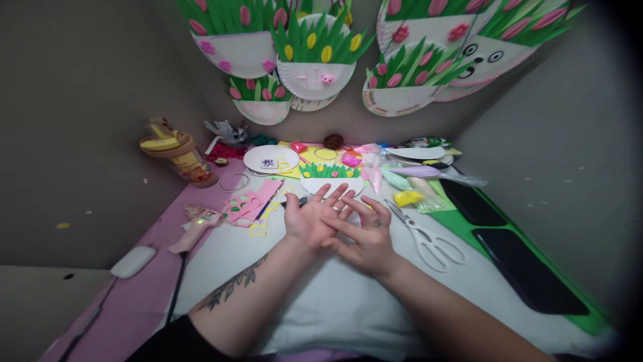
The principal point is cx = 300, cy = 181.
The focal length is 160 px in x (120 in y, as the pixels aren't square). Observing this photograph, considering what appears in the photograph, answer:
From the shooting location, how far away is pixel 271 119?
48.4 centimetres

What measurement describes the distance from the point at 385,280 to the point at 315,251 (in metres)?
0.11

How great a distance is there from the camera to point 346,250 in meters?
0.22

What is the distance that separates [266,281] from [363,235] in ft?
0.50

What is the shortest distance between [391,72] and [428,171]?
0.32 m

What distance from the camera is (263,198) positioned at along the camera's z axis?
386 millimetres

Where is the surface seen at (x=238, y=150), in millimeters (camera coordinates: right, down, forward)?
(-209, -137, 530)

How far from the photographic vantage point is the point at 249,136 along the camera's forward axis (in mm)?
558

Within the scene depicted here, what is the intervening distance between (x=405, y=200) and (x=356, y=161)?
187 mm

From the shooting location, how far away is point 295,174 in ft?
1.48

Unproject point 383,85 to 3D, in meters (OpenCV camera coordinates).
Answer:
(0.188, -0.292, 0.362)

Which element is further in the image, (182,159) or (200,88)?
(200,88)

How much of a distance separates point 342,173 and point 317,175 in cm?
7.3

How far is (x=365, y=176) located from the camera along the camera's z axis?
45.8 cm

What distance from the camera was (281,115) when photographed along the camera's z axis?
0.46 m

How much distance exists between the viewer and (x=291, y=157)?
513mm

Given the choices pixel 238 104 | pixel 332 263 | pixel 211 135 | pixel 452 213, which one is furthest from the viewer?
pixel 211 135

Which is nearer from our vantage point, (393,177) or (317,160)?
(393,177)

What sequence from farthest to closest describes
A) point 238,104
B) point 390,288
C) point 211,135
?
1. point 211,135
2. point 238,104
3. point 390,288

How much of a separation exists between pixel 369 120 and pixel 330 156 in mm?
192

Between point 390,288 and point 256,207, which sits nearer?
point 390,288

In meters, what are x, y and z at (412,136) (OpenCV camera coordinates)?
(0.369, -0.198, 0.525)

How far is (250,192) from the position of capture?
15.97 inches
